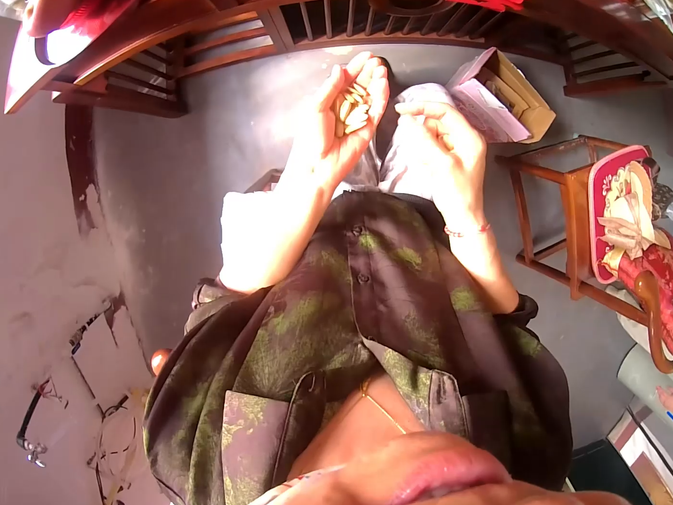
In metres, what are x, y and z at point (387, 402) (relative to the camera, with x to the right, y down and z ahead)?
(0.037, 0.111, 0.197)

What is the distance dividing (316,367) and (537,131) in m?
0.876

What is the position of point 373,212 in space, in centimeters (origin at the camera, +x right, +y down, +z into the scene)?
(4.6, -5.0, 37.0)

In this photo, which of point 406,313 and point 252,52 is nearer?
point 406,313

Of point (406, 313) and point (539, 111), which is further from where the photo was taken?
point (539, 111)

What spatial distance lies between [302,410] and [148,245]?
1.151 meters

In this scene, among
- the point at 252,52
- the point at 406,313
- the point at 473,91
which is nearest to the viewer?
the point at 406,313

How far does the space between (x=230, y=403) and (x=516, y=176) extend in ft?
3.547

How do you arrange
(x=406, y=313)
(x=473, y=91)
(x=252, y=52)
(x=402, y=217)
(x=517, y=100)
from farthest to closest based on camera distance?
(x=252, y=52) → (x=517, y=100) → (x=473, y=91) → (x=402, y=217) → (x=406, y=313)

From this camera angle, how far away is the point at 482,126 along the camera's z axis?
84.4 centimetres

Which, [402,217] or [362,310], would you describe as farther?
[402,217]

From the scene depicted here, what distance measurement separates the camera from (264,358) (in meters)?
0.232

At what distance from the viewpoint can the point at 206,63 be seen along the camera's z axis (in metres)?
0.822

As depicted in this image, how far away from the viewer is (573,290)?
687 mm

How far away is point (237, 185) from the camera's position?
0.984 meters

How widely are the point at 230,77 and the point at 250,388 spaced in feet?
3.382

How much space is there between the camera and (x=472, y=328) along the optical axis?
10.25 inches

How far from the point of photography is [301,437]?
161 mm

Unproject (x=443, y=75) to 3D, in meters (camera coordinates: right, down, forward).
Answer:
(0.373, -0.631, 0.862)

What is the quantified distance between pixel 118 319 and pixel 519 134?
1635 millimetres

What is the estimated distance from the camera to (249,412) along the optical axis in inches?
6.80

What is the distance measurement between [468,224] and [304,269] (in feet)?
0.578

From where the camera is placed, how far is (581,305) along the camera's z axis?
3.610ft
